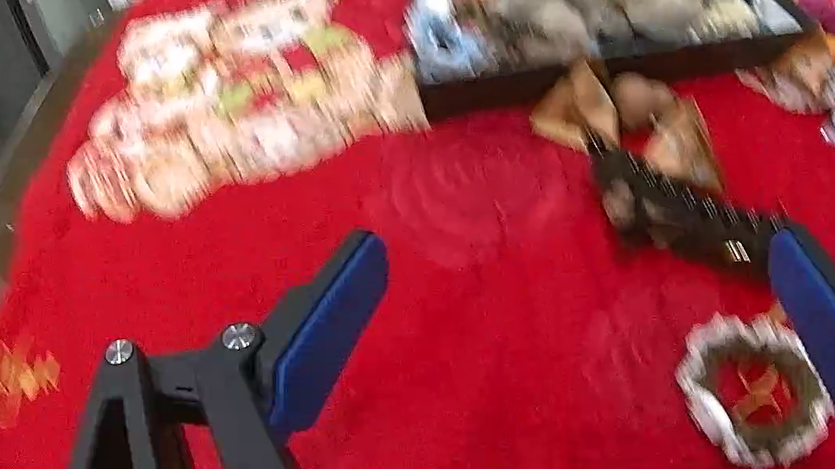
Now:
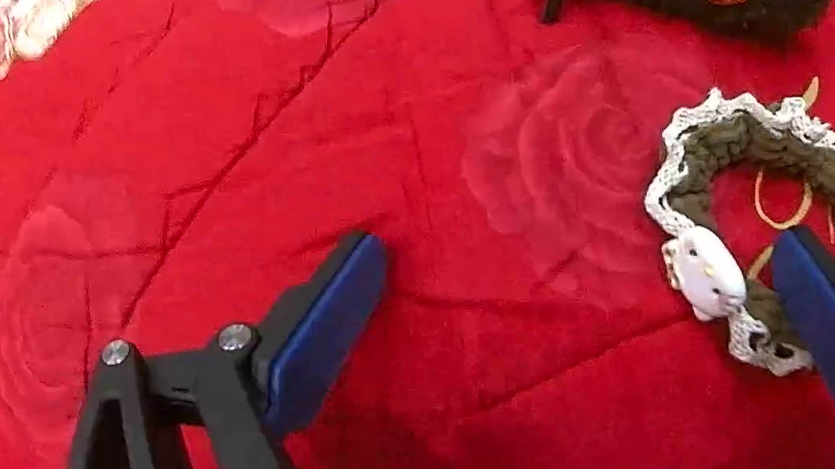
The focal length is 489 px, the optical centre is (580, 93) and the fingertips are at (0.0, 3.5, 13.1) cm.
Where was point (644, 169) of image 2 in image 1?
[678, 361]
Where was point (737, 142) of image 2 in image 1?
[731, 349]
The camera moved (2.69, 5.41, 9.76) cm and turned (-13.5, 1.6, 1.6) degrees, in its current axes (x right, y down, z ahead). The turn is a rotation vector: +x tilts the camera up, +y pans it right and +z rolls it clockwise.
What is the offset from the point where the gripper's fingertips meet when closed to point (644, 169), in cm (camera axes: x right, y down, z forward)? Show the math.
In image 1: (678, 361)
Lens distortion: too large to triangulate
Depth by eye ≈ 12.5 cm
Right of the camera = (x - centre x) * depth / focal length = (644 - 580) * 12.5 / 489 = 1.6 cm
Down from the camera = (y - centre y) * depth / focal length = (169 - 93) * 12.5 / 489 = 1.9 cm
From the fingertips = (right, down, depth) - fingertips = (1.6, 1.9, 12.5) - (0.0, 3.5, 13.1) = (1.6, -1.6, -0.6) cm
If I closed now, would that point be between the fingertips? maybe
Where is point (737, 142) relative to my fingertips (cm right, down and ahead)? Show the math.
In image 1: (731, 349)
Lens distortion: too large to triangulate
Depth by eye ≈ 11.8 cm
Right of the camera ≈ 4.0 cm
Down from the camera ≈ 1.2 cm
From the fingertips = (right, down, depth) - fingertips = (4.0, 1.2, 11.8) - (0.0, 3.5, 13.1) = (4.0, -2.3, -1.3) cm
If I closed now, would that point be between the fingertips? no
